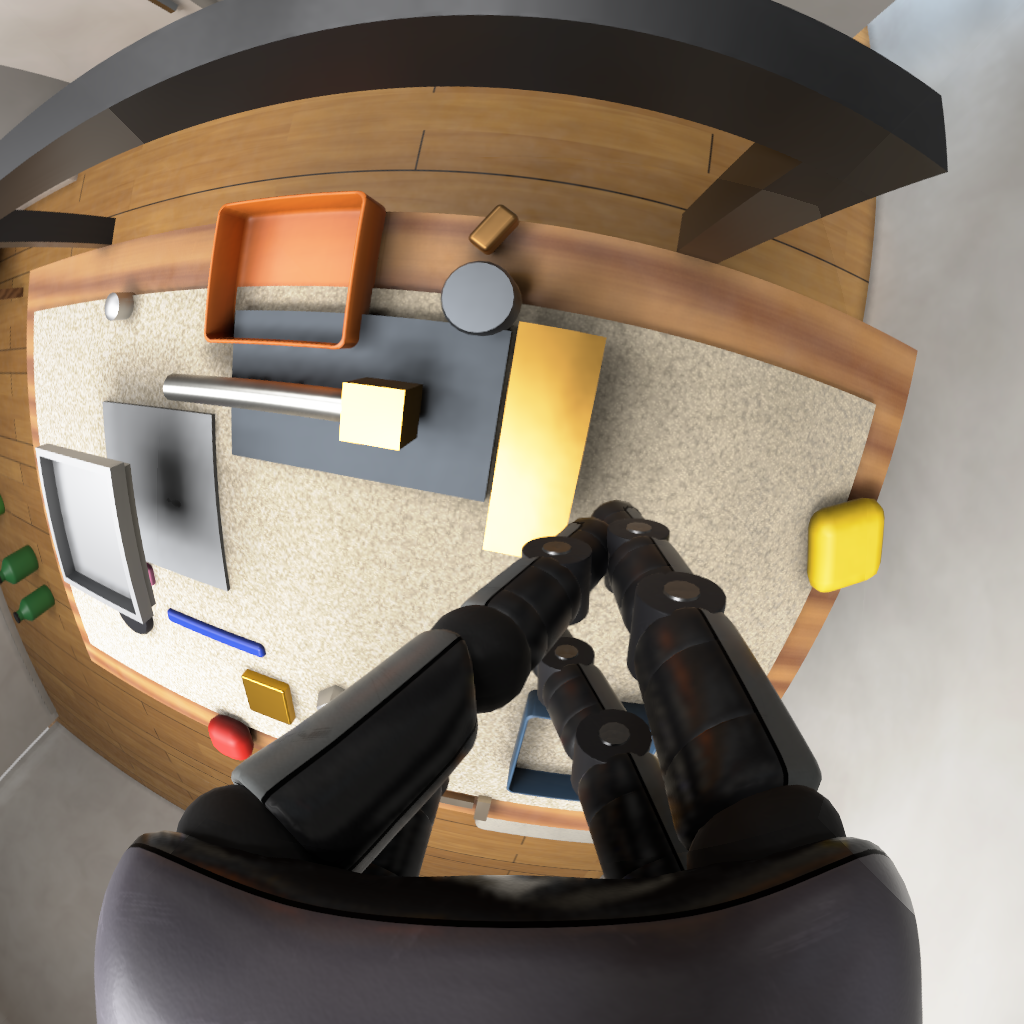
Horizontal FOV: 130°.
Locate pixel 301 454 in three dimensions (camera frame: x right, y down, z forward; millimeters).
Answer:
(-163, -44, 323)

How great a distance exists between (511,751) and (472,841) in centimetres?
214.4

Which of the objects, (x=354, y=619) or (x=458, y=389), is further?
(x=354, y=619)

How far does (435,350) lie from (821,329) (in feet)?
0.932

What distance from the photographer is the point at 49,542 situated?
1.615 meters

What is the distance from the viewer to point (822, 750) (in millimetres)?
838

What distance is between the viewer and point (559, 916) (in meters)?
0.024

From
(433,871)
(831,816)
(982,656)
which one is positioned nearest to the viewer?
(831,816)

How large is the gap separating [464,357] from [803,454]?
26.0 centimetres

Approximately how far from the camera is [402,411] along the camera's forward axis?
252mm

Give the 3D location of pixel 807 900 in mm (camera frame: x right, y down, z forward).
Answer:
(23, 30, 20)

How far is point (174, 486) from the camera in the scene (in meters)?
0.356

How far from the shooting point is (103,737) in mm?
2378

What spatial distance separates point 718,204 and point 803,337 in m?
0.145

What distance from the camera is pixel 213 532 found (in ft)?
1.209

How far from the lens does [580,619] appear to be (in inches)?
3.99

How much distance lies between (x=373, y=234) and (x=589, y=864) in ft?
9.209

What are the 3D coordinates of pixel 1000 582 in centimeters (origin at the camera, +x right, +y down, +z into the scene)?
(85.6, 12.4, 45.1)

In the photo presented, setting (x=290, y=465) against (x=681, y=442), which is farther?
(x=290, y=465)

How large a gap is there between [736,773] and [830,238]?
142.6 cm

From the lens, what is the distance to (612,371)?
0.291 m

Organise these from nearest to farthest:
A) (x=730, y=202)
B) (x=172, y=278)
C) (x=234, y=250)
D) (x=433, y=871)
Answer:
1. (x=730, y=202)
2. (x=234, y=250)
3. (x=172, y=278)
4. (x=433, y=871)

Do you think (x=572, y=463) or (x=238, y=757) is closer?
(x=572, y=463)
